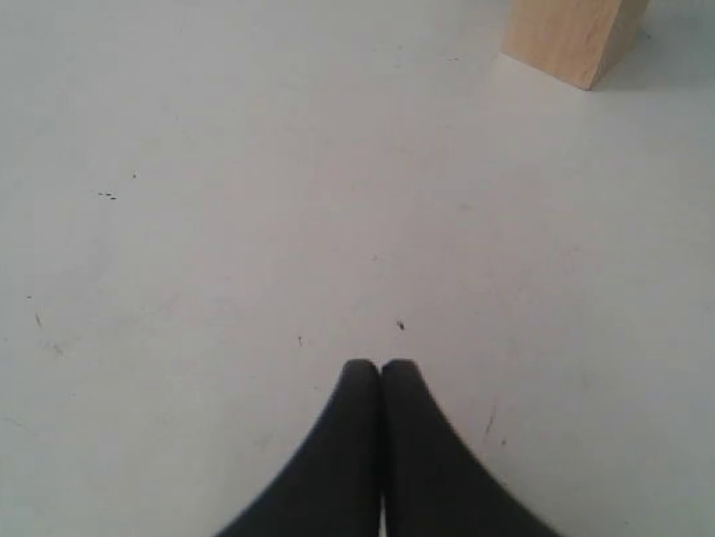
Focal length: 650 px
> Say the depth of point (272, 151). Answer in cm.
Around 36.7cm.
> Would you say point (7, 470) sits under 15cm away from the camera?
No.
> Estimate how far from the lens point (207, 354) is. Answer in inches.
10.8in from the camera.
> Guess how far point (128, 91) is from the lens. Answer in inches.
I'd say 15.3in.
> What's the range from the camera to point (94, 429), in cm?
Close to 24.9cm.
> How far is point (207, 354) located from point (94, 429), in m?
Somewhere around 0.050m.
